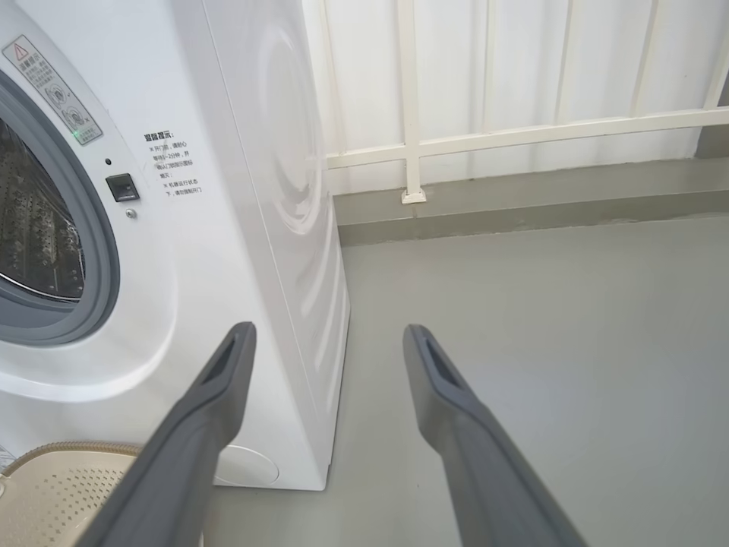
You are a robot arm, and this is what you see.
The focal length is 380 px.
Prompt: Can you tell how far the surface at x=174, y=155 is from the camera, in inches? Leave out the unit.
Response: 9.7

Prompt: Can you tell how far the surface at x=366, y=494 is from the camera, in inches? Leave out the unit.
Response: 20.0

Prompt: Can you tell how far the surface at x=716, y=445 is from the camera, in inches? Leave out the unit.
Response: 20.5

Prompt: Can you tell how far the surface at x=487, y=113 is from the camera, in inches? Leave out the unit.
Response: 40.4

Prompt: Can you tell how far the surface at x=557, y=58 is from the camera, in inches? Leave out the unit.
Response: 38.3

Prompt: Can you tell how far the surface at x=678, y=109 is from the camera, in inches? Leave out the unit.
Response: 40.4

